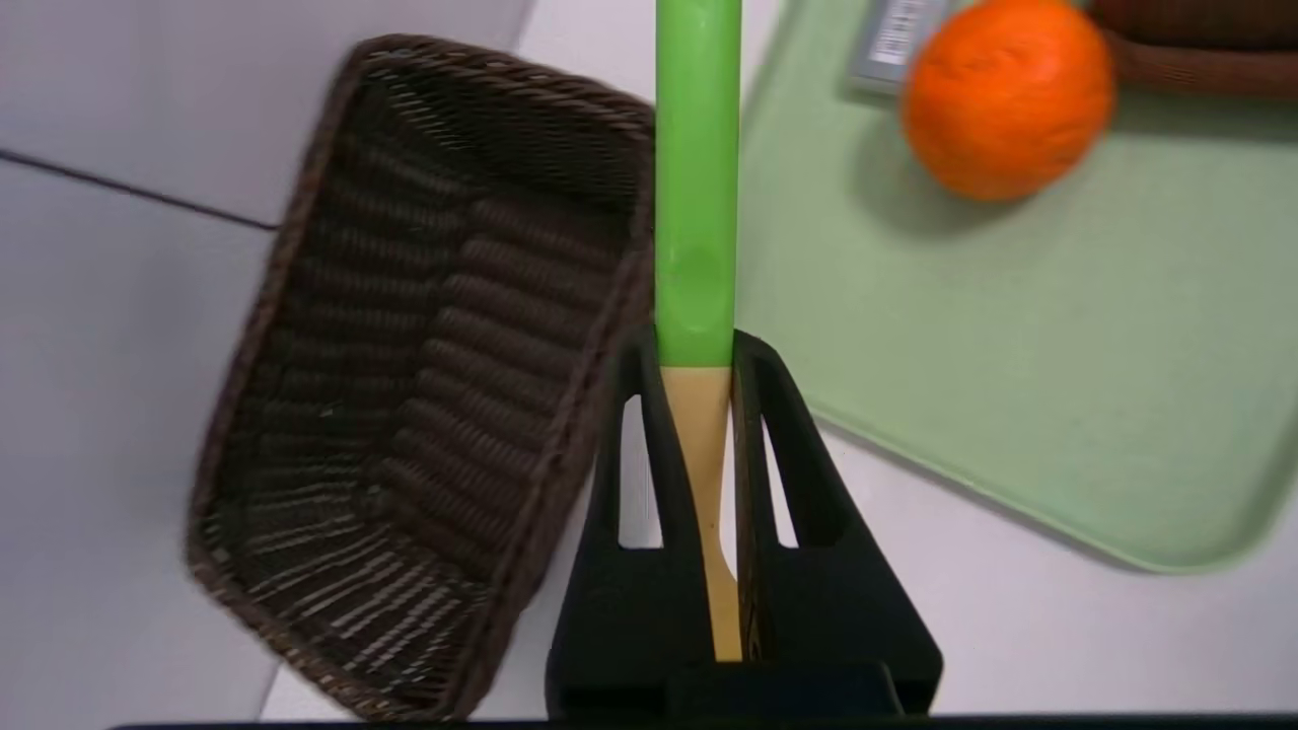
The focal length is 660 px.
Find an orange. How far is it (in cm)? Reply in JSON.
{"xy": [1007, 104], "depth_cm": 23.0}
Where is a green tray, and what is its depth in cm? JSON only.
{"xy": [1048, 338], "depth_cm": 28.1}
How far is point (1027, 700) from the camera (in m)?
0.277
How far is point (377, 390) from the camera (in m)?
0.397
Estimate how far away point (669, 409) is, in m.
0.105
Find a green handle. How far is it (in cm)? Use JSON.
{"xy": [696, 224], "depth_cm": 10.9}
